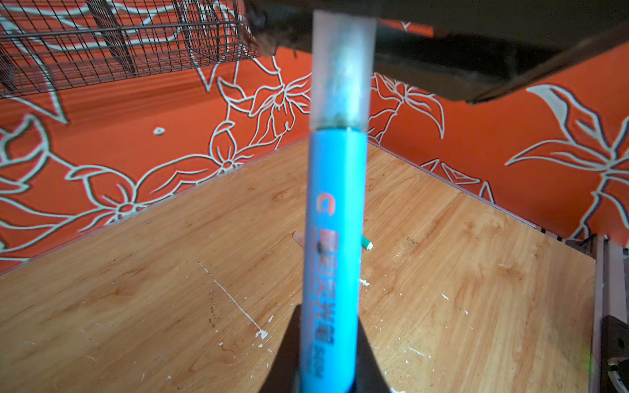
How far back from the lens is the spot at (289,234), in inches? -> 17.7 in
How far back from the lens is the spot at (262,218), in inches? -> 18.7 in
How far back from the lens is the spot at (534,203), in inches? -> 21.4 in
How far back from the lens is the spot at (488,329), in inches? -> 13.3 in
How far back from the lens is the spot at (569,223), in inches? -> 20.2 in
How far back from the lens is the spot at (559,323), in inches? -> 13.7 in
